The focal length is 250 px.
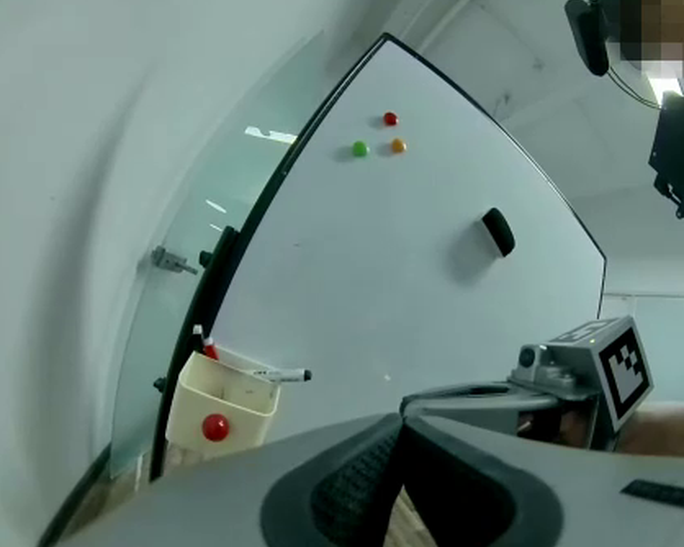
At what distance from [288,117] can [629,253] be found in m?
3.779

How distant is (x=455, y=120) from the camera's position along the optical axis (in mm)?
497

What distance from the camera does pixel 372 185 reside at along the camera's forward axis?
43.3cm

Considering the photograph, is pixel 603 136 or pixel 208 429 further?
pixel 603 136

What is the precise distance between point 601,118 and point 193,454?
347.7 centimetres

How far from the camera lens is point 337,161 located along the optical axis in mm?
420

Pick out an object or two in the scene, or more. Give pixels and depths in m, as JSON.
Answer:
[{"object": "black eraser", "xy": [496, 230], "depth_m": 0.466}, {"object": "red magnet", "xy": [213, 428], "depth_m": 0.239}, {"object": "whiteboard", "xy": [405, 285], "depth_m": 0.435}]

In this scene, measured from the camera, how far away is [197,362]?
0.298m

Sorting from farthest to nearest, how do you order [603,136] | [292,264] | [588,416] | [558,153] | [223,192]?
[558,153], [603,136], [223,192], [292,264], [588,416]

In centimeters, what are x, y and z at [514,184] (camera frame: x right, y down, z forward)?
(44.5, -25.1, 53.6)

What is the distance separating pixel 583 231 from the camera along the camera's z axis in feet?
2.087

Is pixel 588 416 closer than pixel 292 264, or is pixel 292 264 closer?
pixel 588 416

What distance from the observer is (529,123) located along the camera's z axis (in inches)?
81.10

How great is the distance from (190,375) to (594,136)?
11.650 feet

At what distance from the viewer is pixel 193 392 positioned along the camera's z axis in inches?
9.96

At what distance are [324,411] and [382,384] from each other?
4.35 inches

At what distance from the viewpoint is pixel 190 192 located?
0.983 metres

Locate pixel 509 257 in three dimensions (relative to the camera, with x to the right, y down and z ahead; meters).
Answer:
(0.403, -0.044, 0.510)
